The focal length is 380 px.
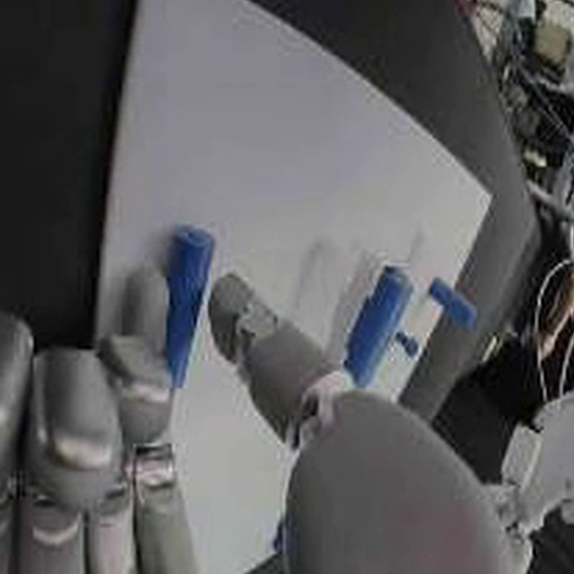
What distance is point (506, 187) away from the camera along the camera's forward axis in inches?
15.49

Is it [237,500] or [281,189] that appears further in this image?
[237,500]

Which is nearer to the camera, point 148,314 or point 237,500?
point 148,314

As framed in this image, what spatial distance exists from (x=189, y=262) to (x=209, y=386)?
2.59 inches

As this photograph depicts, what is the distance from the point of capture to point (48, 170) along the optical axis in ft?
0.292

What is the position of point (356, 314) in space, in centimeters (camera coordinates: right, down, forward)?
(4.4, 1.3, 23.7)

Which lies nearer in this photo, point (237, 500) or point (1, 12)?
point (1, 12)

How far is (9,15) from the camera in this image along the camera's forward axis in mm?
67

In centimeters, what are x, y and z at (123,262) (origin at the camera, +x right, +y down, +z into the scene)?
(-5.2, -0.8, 11.2)

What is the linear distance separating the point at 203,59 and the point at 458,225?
0.882 ft

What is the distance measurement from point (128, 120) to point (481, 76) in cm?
24.5

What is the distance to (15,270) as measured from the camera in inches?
3.59

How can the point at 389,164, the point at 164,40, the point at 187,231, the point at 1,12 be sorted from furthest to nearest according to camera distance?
the point at 389,164
the point at 187,231
the point at 164,40
the point at 1,12

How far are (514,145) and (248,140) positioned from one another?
0.352 meters

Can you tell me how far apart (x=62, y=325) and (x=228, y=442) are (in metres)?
0.119

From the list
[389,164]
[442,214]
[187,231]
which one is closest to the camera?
[187,231]

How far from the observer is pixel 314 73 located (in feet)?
0.448

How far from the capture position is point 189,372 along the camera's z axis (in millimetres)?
155

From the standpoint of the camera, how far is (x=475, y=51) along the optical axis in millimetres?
222

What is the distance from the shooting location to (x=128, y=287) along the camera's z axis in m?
0.117

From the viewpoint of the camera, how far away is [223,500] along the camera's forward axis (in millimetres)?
227

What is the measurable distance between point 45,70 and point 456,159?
0.851 feet

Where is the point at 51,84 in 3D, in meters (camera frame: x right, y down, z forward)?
(-0.058, -0.046, 0.081)
